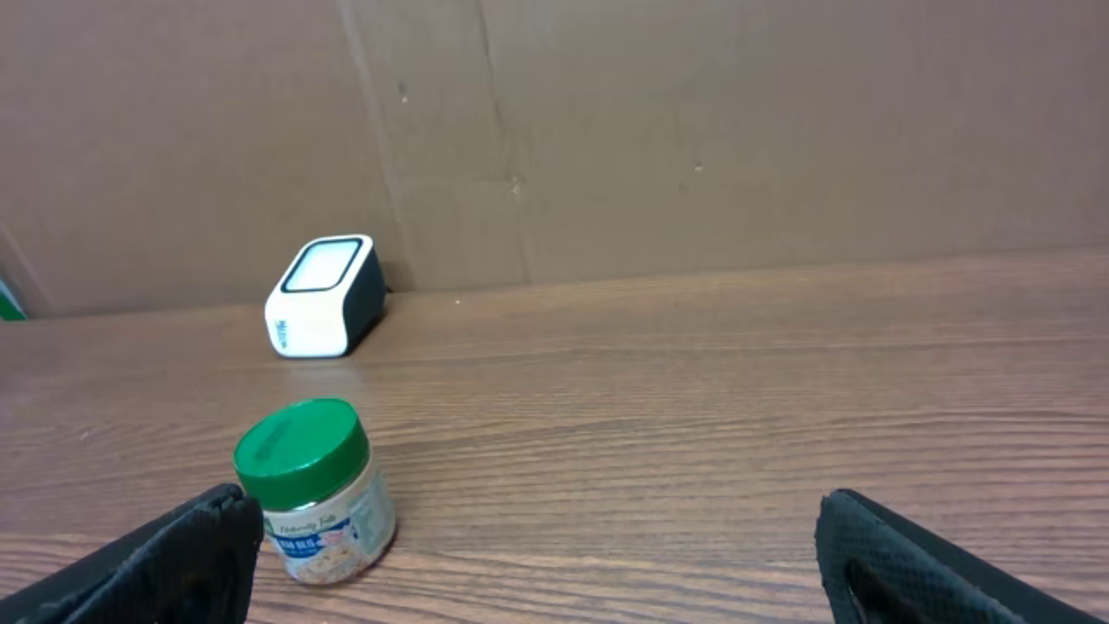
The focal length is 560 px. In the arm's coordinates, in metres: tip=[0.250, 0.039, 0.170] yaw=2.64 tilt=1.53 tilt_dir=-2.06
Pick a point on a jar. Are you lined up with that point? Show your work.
Jar: at (305, 467)
Going straight down, the gripper lands: below the image
Offset right in the image ~ -0.139 m
Offset up in the image ~ 0.143 m
Image right, in the arm's axes = (cos(yaw), sin(yaw)) = (cos(2.64), sin(2.64)) = (-0.877, 0.481)
Image up, in the arm's axes = (-sin(yaw), cos(yaw)) = (-0.481, -0.877)
Move = offset right * image right + offset up * image up = -0.139 * (-0.877, 0.481) + 0.143 * (-0.481, -0.877) = (0.053, -0.192) m
Goal = tip + move = (0.250, 0.039) + (0.053, -0.192) = (0.303, -0.153) m
Length of the move = sqrt(0.053**2 + (-0.192)**2) = 0.199 m
Lined up (within 0.02 m)? 0.199 >= 0.02, so no
